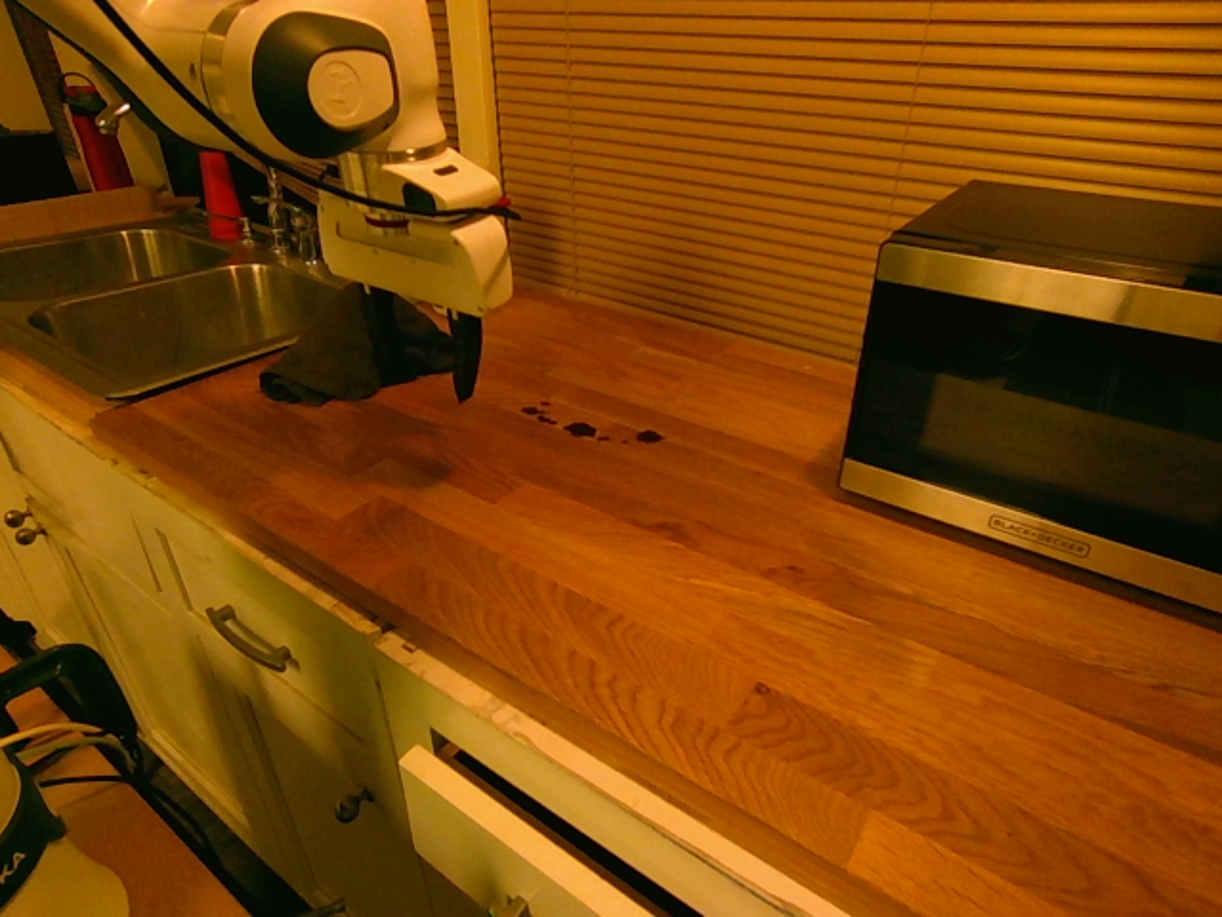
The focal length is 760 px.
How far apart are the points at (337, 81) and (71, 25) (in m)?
0.156
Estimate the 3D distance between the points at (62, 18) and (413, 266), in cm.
26.0
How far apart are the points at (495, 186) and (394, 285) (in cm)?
13.2
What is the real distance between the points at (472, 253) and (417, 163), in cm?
7.9
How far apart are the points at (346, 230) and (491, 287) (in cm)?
16.3
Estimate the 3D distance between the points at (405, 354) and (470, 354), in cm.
9.9
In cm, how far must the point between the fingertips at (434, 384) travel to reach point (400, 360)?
4.4
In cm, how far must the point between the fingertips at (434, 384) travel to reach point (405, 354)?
4.5
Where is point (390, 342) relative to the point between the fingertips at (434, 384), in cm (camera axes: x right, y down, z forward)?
-3.9, -3.9, -0.7
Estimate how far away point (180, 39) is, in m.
0.479
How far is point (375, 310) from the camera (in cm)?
69.5
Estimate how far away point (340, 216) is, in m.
0.649
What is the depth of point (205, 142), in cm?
52.5
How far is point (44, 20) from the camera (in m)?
0.455
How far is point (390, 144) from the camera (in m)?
0.558
